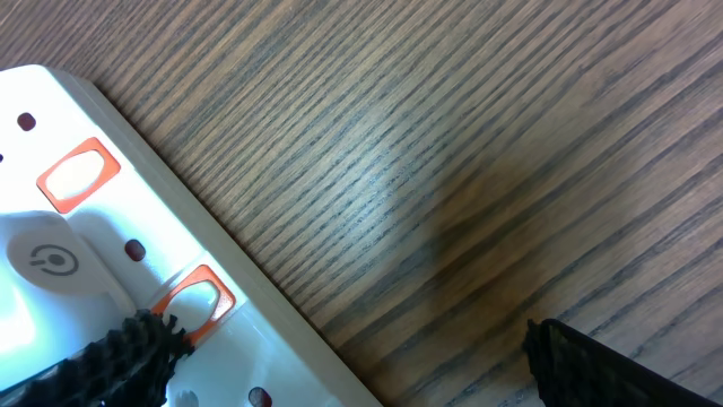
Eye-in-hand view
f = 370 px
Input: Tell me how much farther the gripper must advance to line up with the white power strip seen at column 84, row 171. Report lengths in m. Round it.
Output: 0.03m
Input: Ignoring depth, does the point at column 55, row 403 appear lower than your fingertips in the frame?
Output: yes
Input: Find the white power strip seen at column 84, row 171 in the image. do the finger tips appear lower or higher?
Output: lower
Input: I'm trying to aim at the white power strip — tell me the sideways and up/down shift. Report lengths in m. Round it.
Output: left by 0.08m, up by 0.03m
